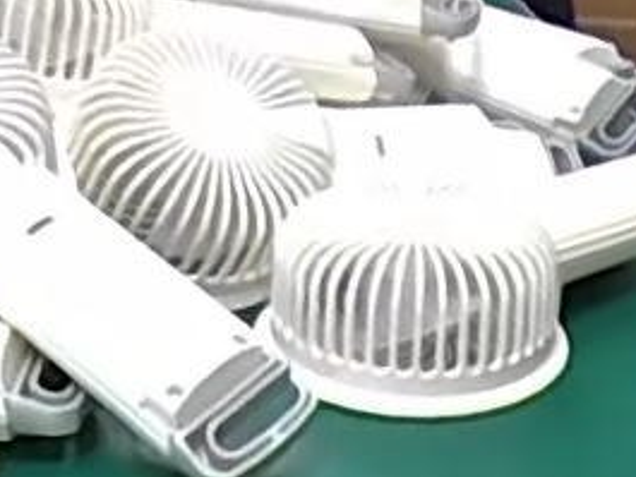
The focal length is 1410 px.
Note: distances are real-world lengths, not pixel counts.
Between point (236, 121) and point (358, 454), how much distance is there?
11.4 cm

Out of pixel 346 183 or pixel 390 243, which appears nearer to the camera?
pixel 390 243

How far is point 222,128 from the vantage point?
0.42 metres

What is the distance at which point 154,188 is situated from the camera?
0.41 metres

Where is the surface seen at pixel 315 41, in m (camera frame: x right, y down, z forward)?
(-0.001, -0.072, 0.517)

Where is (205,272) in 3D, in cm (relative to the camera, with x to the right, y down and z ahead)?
(-3.4, 1.0, 42.5)

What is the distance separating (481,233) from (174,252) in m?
0.09

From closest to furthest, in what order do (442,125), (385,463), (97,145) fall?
1. (385,463)
2. (97,145)
3. (442,125)

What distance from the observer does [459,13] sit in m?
0.55

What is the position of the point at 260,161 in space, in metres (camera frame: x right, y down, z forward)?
(-0.017, -0.023, 0.421)

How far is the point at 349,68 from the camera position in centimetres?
51.0

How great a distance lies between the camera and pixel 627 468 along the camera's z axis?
0.35 metres

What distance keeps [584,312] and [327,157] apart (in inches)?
3.64

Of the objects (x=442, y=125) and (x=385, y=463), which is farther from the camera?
(x=442, y=125)

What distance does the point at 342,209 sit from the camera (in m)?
0.42

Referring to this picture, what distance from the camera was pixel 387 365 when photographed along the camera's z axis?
14.98 inches

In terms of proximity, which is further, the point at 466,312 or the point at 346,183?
the point at 346,183

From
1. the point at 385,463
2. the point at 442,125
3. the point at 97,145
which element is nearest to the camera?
the point at 385,463

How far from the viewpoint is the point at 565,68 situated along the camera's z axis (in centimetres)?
57.4

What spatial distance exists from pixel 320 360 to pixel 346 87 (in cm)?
15.3

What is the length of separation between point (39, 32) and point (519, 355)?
199 mm

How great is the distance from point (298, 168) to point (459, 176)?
0.169 ft

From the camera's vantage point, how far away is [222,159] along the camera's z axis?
1.360ft
